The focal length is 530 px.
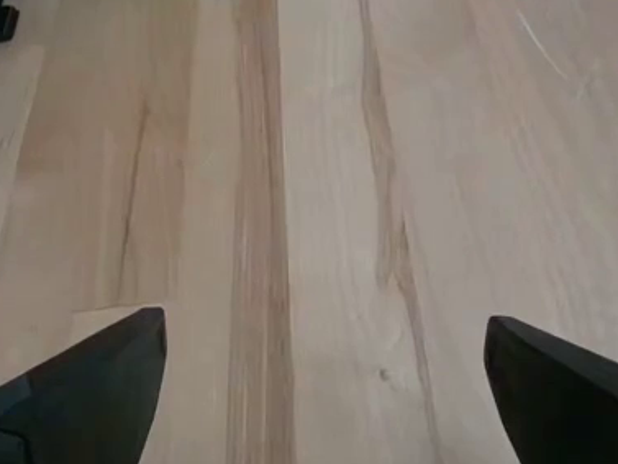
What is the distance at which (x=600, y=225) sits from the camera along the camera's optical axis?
197 mm

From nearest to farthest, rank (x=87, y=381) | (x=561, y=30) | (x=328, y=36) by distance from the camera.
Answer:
(x=87, y=381) < (x=561, y=30) < (x=328, y=36)

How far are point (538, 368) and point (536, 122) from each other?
159 mm

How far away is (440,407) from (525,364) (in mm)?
91

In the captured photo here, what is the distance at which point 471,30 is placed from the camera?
252mm

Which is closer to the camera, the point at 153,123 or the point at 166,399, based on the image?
the point at 166,399

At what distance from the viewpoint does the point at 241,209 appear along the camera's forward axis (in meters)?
0.23

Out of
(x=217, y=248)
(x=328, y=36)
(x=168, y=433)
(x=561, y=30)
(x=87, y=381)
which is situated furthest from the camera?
(x=328, y=36)

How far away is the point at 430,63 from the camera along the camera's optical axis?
0.25m

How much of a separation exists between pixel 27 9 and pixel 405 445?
0.34 m

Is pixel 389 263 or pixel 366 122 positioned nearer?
pixel 389 263

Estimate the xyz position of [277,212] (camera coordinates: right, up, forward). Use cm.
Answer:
(-1.3, 0.8, 22.4)

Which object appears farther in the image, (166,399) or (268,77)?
(268,77)

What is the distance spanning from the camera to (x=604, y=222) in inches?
7.77

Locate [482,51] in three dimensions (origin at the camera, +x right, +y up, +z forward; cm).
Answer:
(7.8, 8.1, 24.5)

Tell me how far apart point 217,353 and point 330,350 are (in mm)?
43

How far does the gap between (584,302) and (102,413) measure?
16.6 centimetres

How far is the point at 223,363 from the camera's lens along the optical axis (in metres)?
0.20

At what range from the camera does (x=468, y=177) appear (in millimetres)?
216

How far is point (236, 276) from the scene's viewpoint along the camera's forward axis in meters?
0.21

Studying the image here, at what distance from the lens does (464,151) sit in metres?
0.22

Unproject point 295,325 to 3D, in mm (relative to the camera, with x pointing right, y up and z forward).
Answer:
(-5, -35, 199)

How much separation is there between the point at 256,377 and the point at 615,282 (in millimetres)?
129
